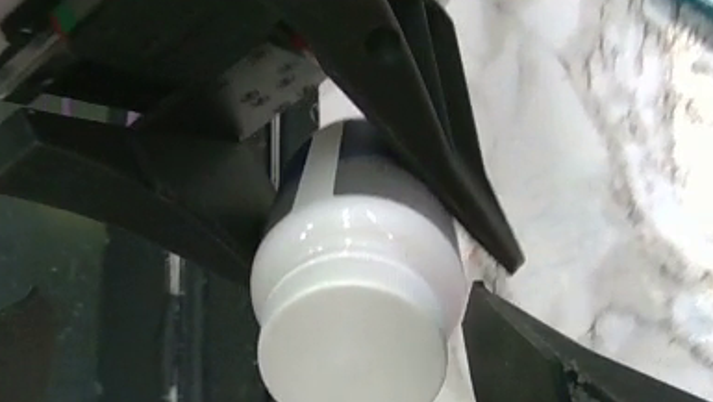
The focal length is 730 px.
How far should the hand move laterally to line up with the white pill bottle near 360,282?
Roughly 20 millimeters to the right for the white pill bottle near 360,282.
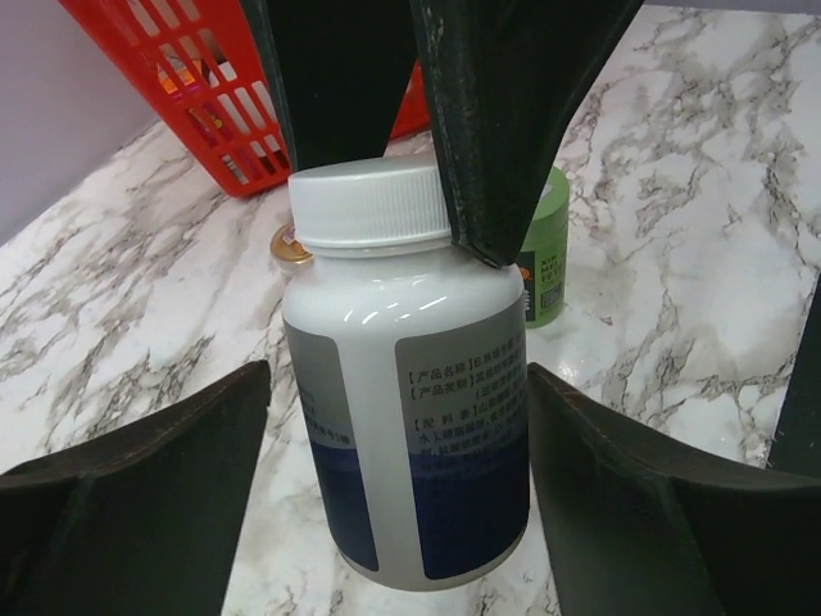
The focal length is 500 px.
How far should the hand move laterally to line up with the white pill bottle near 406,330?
Roughly 5 millimeters to the right for the white pill bottle near 406,330.
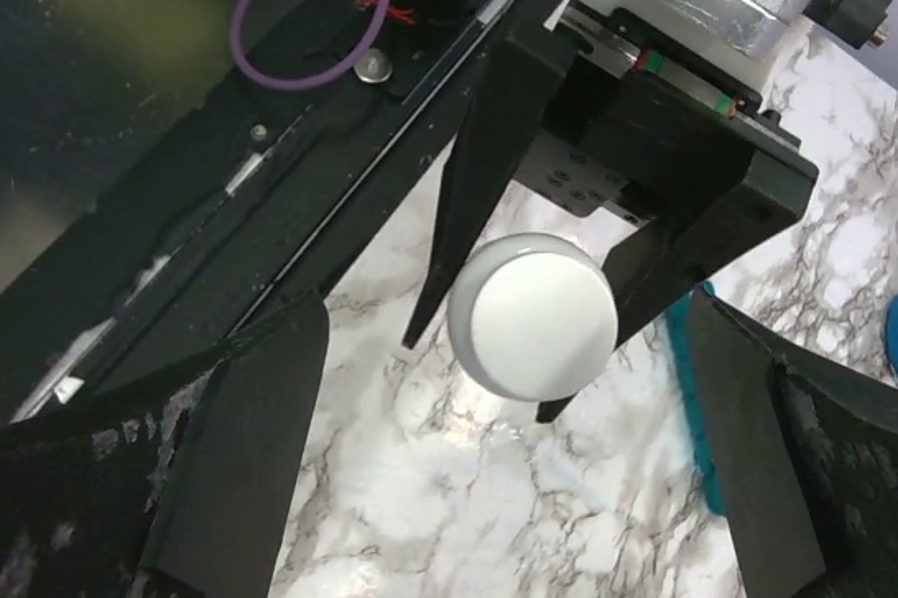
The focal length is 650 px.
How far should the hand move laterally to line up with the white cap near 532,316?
Roughly 6 millimeters to the right for the white cap near 532,316.
